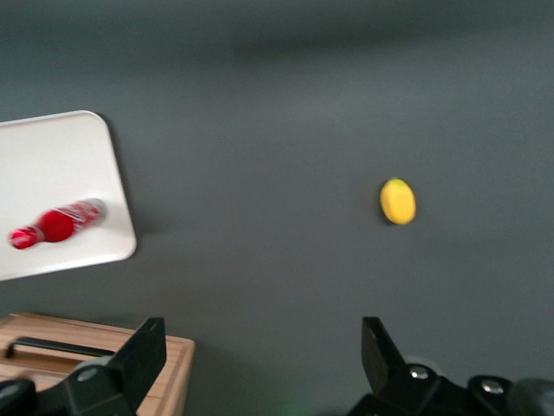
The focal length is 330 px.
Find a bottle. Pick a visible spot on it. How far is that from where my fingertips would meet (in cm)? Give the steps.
Where the fingertips would meet: pixel (259, 323), depth ≈ 15.5 cm
Bottle: pixel (56, 224), depth ≈ 45.0 cm
Ahead = object depth - fingertip depth = 45.0 - 15.5 = 29.5 cm
Right of the fingertips ≈ -29.5 cm
Down from the fingertips ≈ -3.1 cm
Total distance = sqrt(ahead^2 + right^2 + down^2) = sqrt(29.5^2 + (-29.5)^2 + (-3.1)^2) = 41.8 cm
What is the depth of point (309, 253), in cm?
63.2
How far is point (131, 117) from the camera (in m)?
0.566
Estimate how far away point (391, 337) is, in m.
0.675
